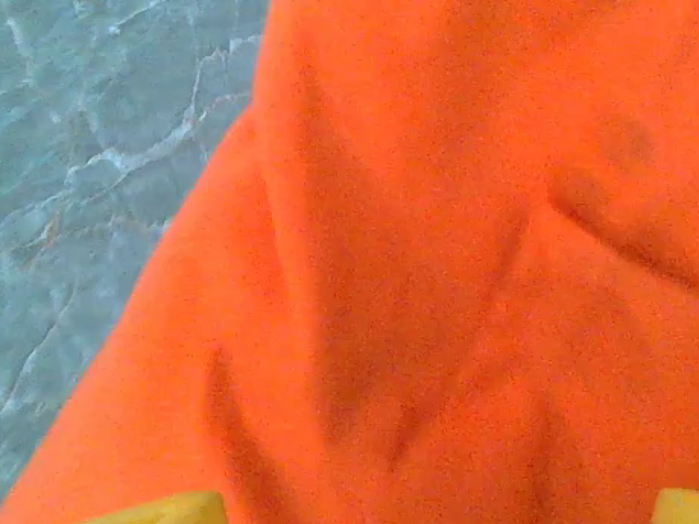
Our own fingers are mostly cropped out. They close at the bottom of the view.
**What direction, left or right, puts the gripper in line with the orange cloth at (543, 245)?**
Right.

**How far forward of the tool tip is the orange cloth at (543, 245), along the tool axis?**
1.5 inches.

